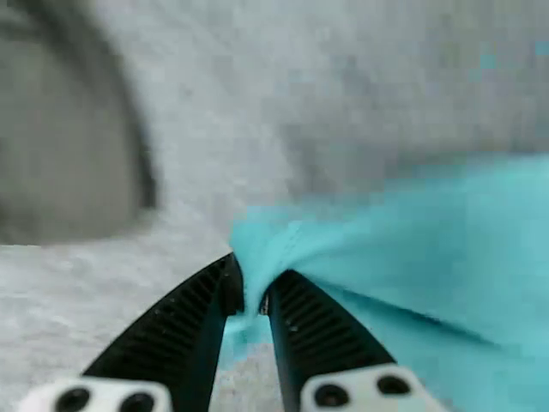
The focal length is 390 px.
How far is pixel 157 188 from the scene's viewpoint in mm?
160

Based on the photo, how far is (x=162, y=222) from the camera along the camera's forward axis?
0.545ft

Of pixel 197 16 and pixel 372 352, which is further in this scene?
pixel 197 16

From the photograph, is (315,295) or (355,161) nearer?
(315,295)

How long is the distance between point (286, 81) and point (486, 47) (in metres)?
0.075

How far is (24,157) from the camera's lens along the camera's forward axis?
150 millimetres

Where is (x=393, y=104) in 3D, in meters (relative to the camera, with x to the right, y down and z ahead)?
(0.049, -0.037, 0.151)

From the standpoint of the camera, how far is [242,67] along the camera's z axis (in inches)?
5.65

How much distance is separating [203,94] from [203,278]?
70 millimetres

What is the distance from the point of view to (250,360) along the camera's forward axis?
196 mm

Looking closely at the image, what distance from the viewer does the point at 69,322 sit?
0.184m

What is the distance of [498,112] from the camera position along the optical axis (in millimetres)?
153

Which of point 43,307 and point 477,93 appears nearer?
point 477,93

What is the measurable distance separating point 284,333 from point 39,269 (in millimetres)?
131

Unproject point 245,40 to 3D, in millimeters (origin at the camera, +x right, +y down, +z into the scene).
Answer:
(-7, -57, 140)

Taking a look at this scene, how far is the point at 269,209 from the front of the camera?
165mm

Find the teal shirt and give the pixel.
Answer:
(413,257)
